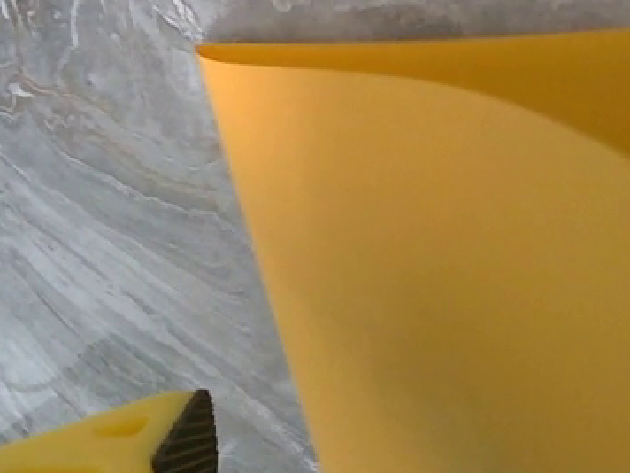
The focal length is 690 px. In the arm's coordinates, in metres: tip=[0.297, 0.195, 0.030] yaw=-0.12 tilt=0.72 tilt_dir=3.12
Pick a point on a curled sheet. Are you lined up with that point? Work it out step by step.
Curled sheet: at (521, 287)
Going straight down, the gripper lands at: (404, 360)
Offset right in the picture ~ 0.017 m
Offset up in the picture ~ 0.023 m
Picture right, in the arm's axes = (cos(yaw), sin(yaw)) = (cos(-0.12), sin(-0.12)) = (0.993, -0.120)
Picture up, in the arm's axes = (-sin(yaw), cos(yaw)) = (0.120, 0.993)
Move = offset right * picture right + offset up * picture up = 0.017 * (0.993, -0.120) + 0.023 * (0.120, 0.993) = (0.020, 0.021) m
Goal = tip + move = (0.297, 0.195) + (0.020, 0.021) = (0.317, 0.216) m
Distance to move = sqrt(0.020**2 + 0.021**2) = 0.029 m
Lined up (within 0.02 m)? 0.029 >= 0.02, so no
